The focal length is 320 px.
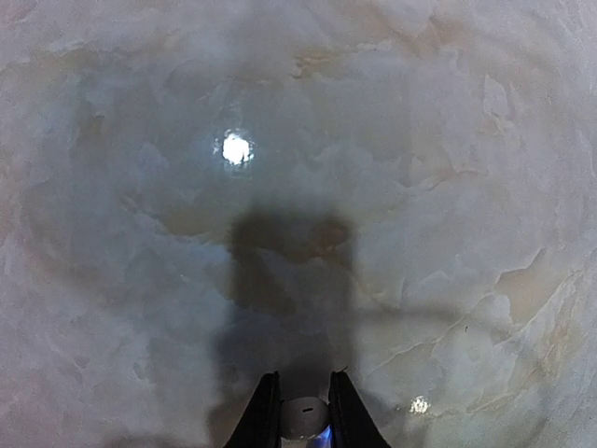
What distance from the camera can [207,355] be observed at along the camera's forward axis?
9.2cm

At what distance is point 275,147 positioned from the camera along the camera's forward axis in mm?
92

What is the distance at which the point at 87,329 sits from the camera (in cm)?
8.7

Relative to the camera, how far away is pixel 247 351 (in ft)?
0.308

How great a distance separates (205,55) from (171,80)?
1.4cm

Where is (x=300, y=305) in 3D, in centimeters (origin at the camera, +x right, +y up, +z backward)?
(0.0, -2.5, -9.5)

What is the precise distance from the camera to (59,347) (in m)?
0.085

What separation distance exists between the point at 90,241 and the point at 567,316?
0.664ft

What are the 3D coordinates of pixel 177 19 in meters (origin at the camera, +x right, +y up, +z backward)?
(-0.041, 0.068, -0.087)

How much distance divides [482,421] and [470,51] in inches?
6.18

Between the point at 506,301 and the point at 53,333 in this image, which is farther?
the point at 506,301

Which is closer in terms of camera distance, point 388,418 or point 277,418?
point 277,418

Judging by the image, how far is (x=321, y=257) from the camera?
3.76 inches

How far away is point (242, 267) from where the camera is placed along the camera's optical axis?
93 mm

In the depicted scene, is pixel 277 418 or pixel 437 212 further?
pixel 437 212

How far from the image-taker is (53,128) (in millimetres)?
83

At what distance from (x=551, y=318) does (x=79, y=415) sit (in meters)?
0.205
